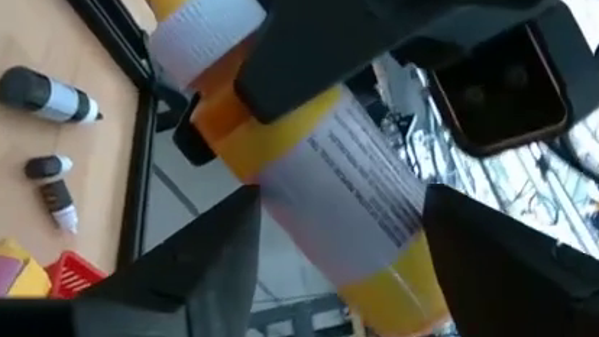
Prompt: Tool tip moves 20 inches along its heading. Still short of the small bottle at (28,91) afterwards?
Options: No | Yes
Response: No

Prompt: Tool tip moves 0.29 inches along its heading. Still short of the white cap at (222,13) afterwards?
Options: Yes | No
Response: Yes

Prompt: The white cap at (222,13) is the target. How far do I shift sideways and vertically to align?
Options: 1.1 inches to the left, 1.6 inches up | 1.1 inches to the right, 1.6 inches up | 1.1 inches to the left, 1.6 inches down | 1.1 inches to the right, 1.6 inches down
Response: 1.1 inches to the left, 1.6 inches up

